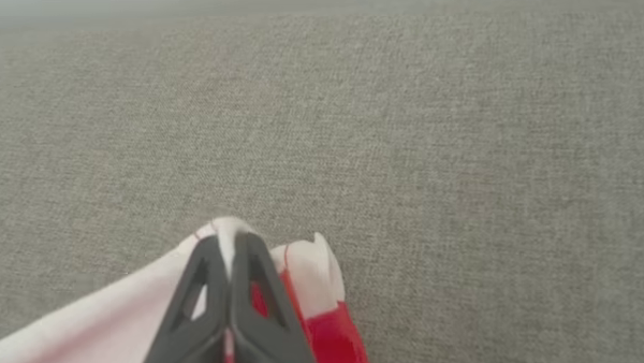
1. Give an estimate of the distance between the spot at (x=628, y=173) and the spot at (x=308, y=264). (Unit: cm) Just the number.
8.7
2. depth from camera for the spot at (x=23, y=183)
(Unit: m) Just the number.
0.198
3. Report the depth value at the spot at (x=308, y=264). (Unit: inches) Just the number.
5.6
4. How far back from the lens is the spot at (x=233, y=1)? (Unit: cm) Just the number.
39.1
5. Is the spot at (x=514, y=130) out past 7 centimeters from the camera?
yes
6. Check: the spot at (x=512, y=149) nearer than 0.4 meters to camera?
yes
